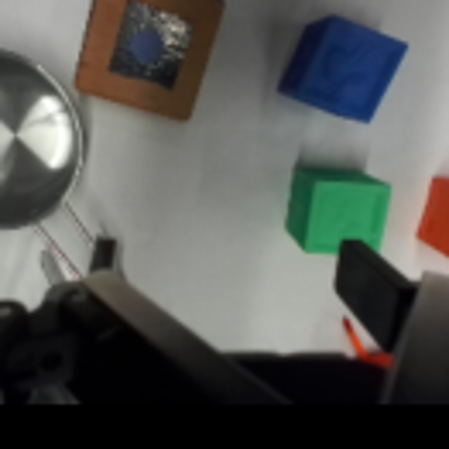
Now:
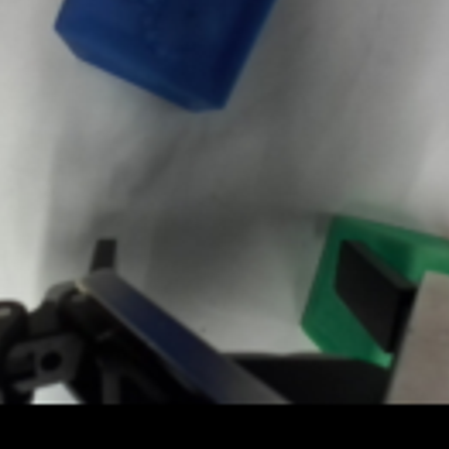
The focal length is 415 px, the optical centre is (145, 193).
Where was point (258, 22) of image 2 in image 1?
[375, 86]
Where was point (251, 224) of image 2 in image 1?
[359, 171]
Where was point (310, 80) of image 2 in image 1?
[391, 95]
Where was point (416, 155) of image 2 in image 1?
out of view
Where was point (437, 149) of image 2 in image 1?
out of view
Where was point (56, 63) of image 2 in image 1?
[260, 96]
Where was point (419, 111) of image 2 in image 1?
out of view
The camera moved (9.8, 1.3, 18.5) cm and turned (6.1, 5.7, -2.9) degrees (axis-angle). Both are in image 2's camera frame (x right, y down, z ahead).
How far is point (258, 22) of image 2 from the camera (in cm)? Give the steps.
Match in image 1: (375, 86)
Lens distortion: small
Without the rotation = (375, 86) rotated by (-6.1, -5.7, 2.9) degrees = (324, 146)
Parallax in y = 146 - 22 = 124 px
Pixels from centre = 146 - 193 = -47 px
Depth = (focal length · move down - pixels from centre · move ahead) / parallax = (415 · 1.3 - (-47) · 18.5) / 124 = (539.5 - (-869.5)) / 124 = 1409 / 124 = 11.4 cm
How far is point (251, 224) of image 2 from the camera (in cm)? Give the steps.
Match in image 1: (359, 171)
Lens distortion: small
Without the rotation = (359, 171) rotated by (-6.1, -5.7, 2.9) degrees = (309, 225)
Parallax in x = 309 - 251 = 58 px
Pixels from centre = 309 - 145 = 164 px
Depth = (focal length · move right - pixels from centre · move ahead) / parallax = (415 · 9.8 - 164 · 18.5) / 58 = (4067 - 3034) / 58 = 1033 / 58 = 17.8 cm
